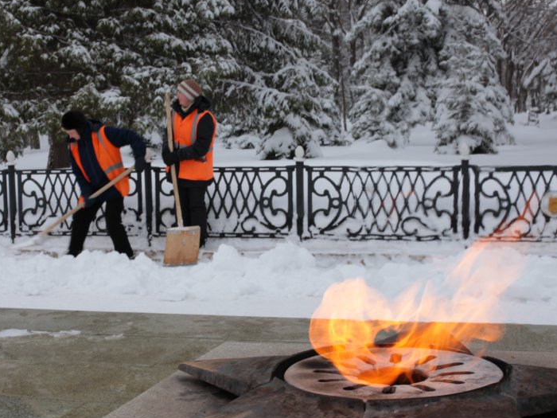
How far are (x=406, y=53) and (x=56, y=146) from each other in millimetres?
13506

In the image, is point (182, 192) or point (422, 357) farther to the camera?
point (182, 192)

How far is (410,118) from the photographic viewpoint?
24366mm

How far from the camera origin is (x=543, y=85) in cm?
5313

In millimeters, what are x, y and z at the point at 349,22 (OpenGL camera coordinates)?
(4067, 10646, -42225)

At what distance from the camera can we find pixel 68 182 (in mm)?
11079

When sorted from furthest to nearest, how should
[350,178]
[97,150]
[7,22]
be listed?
[7,22], [350,178], [97,150]

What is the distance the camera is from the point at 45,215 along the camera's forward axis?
10.3 metres

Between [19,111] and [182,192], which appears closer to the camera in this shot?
[182,192]

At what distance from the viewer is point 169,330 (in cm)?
539

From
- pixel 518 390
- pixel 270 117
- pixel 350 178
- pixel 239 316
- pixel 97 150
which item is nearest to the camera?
pixel 518 390

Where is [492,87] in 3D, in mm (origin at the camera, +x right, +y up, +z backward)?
(6320, 3601, -21918)

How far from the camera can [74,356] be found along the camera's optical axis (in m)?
4.60

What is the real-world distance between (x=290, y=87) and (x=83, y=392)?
41.1 ft

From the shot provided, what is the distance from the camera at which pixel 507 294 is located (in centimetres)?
641

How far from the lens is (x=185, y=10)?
555 inches

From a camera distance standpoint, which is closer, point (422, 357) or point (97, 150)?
point (422, 357)

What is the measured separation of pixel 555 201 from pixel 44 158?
20.6 meters

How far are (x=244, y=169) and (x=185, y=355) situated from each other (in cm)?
519

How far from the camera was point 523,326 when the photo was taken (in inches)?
211

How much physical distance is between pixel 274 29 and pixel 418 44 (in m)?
9.46

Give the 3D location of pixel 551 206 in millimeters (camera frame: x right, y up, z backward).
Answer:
(3269, 28, -8881)

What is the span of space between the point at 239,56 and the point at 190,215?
8.00 m
